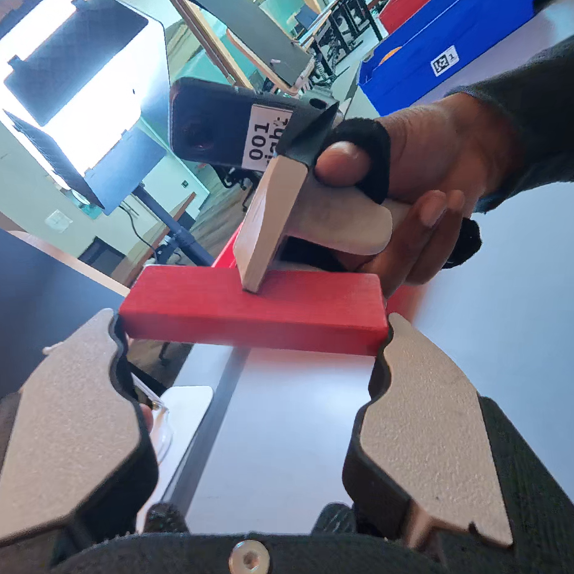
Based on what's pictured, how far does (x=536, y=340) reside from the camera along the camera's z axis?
271 mm

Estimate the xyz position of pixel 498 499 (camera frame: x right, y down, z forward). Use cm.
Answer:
(3.9, 4.0, 6.2)

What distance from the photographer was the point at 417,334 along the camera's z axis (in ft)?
0.369

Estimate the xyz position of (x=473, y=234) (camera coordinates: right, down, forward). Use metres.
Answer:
(0.100, -0.025, 0.205)

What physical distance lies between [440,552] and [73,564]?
5.7 centimetres

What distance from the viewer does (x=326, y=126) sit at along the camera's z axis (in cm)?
16.1

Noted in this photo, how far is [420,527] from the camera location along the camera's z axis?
5.7 centimetres

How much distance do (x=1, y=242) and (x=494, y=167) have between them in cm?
55.6

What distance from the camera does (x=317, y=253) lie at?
0.184 metres

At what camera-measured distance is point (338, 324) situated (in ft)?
0.361

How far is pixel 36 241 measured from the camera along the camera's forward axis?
0.459 m

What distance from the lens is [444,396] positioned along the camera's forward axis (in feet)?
0.285

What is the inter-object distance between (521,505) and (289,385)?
35.3cm

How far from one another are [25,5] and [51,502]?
0.536 meters

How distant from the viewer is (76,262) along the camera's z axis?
470 mm

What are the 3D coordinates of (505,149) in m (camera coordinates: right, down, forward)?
(0.120, -0.073, 0.219)
